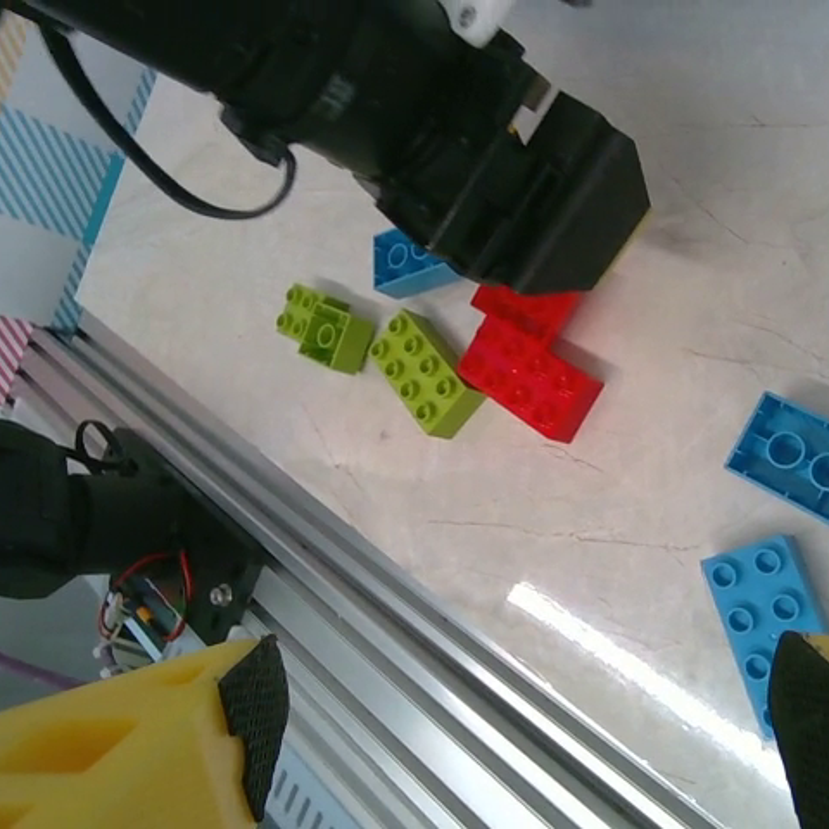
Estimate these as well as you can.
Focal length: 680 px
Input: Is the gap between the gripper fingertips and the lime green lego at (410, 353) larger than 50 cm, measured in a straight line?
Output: No
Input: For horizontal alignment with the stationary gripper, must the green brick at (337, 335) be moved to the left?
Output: No
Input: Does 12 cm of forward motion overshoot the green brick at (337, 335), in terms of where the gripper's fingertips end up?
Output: No
